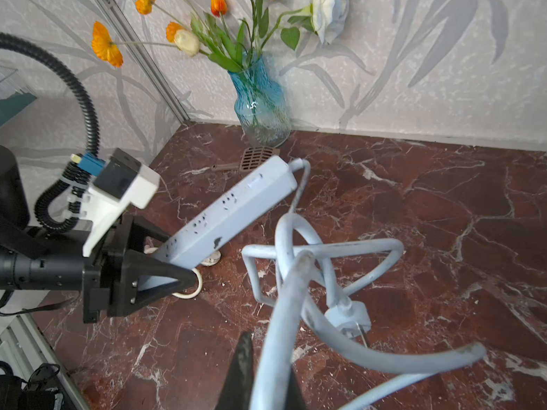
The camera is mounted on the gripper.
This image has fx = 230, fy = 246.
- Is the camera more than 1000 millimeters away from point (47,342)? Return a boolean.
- false
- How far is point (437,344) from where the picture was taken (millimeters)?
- I'd estimate 331 millimeters.
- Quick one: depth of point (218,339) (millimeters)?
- It's 412 millimeters away.
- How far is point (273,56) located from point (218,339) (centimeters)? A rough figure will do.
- Just about 57 centimeters.
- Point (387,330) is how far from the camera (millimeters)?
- Point (387,330) sits about 355 millimeters away.
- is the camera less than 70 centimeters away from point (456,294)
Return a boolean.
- true
